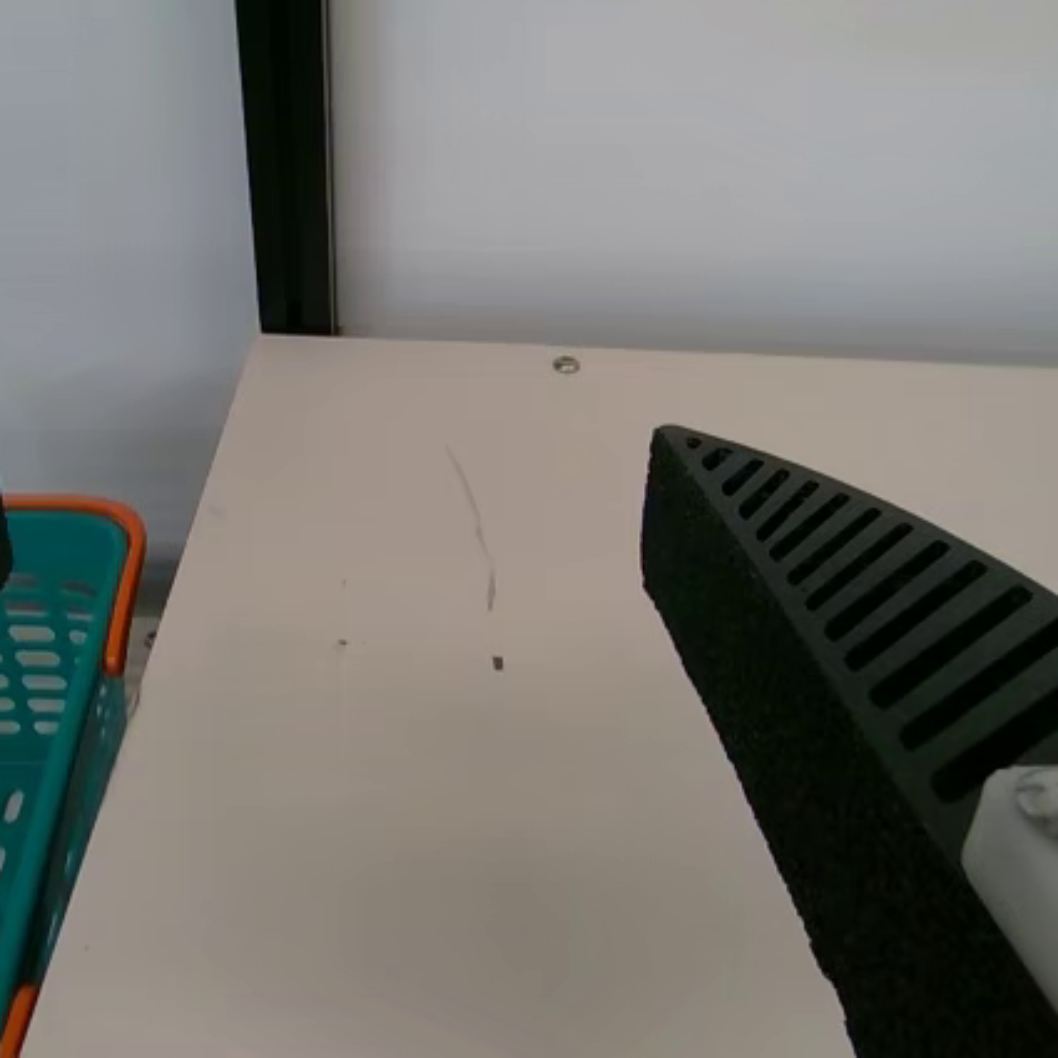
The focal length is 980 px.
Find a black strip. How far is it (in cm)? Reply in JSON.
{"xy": [294, 13], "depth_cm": 44.9}
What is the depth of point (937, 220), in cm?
52.9
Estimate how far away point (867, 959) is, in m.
0.08
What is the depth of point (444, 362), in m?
0.51
